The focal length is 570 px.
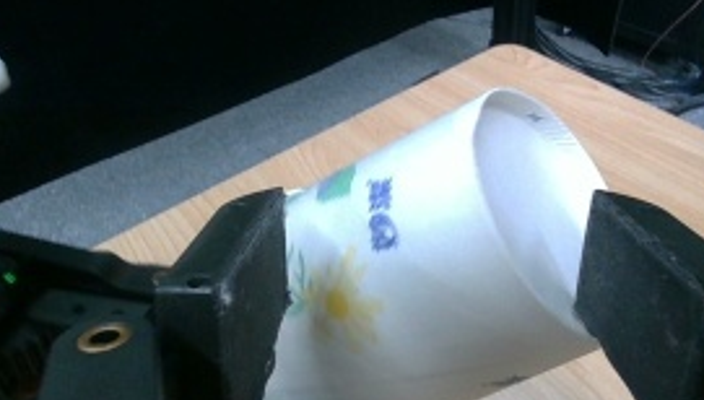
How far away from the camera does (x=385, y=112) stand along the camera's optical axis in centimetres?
50.5

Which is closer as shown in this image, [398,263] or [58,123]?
[398,263]

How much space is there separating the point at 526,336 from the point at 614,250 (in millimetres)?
22

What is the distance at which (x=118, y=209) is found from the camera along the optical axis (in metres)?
1.247

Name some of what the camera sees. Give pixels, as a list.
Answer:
- paper cup [440,287]

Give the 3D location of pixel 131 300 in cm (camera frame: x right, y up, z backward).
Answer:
(-5.6, -2.5, -14.6)

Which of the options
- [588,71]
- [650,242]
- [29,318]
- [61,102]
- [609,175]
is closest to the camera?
[650,242]

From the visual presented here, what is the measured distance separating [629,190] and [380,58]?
4.185ft

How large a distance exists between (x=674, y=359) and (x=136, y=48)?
4.036 ft

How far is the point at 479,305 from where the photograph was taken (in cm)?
10.4

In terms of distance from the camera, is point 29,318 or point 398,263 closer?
point 398,263

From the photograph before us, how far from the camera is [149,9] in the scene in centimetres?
112.5

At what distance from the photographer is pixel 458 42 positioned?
64.26 inches

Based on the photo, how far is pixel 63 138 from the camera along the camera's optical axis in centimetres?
119.1

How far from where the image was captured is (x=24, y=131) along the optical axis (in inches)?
44.77

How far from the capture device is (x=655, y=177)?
1.338 ft

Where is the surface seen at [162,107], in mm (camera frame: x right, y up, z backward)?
(-414, 202, -1260)

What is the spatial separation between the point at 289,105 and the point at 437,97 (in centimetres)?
100.1
